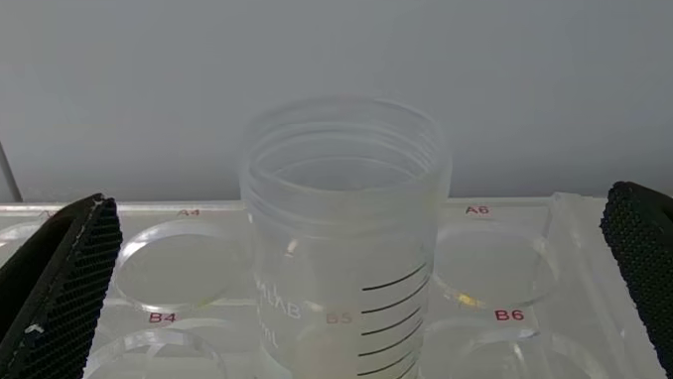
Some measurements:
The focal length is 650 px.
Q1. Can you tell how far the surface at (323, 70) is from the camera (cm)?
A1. Estimated at 27.0 centimeters.

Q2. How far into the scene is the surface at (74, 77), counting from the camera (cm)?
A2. Maybe 26.6 centimeters.

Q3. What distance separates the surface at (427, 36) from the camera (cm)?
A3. Approximately 26.4 centimeters.

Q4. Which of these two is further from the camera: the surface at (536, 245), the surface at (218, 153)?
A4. Farther: the surface at (218, 153)

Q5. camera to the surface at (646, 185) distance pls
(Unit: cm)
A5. Its depth is about 31.0 centimeters.

